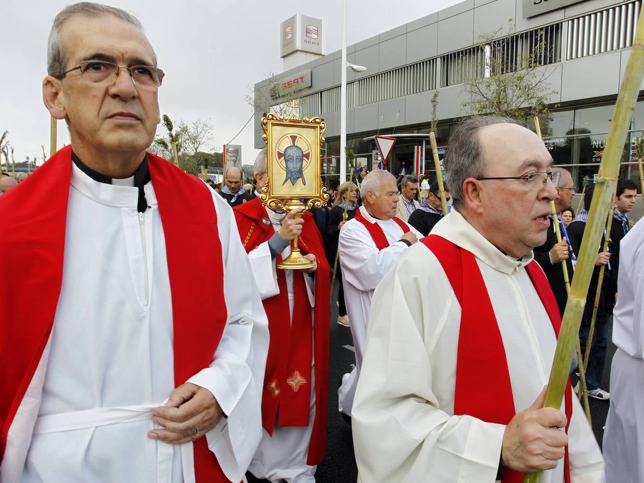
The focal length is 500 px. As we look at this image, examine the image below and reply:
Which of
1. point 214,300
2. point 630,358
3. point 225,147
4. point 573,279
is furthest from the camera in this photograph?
point 225,147

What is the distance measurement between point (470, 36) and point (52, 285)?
21769 millimetres

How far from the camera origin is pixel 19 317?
1.31 m

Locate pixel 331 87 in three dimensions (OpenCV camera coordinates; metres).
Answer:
(0.53, -8.73, 28.10)

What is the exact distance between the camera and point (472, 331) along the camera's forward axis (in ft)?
5.07

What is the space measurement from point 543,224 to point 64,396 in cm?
156

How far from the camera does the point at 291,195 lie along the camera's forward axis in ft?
10.8

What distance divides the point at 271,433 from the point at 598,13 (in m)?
18.4

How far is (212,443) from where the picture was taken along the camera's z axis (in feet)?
5.21

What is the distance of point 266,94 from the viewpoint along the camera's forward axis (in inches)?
1244

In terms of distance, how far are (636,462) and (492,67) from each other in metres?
16.1

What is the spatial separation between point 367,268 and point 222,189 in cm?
466

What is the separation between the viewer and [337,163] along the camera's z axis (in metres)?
28.7

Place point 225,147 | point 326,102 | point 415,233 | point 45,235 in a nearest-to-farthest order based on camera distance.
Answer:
point 45,235
point 415,233
point 225,147
point 326,102

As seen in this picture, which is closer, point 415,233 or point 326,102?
point 415,233

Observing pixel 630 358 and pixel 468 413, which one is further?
pixel 630 358

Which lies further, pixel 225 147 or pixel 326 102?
pixel 326 102

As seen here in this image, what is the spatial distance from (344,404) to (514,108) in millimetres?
12834

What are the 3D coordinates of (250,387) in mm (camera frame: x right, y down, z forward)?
(-244, 500, 1705)

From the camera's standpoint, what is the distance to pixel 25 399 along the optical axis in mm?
1286

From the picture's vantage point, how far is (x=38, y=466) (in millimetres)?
1320

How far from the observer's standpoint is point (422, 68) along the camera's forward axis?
22660mm

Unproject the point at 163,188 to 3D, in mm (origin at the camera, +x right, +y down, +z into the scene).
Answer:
(-540, -180, 1685)
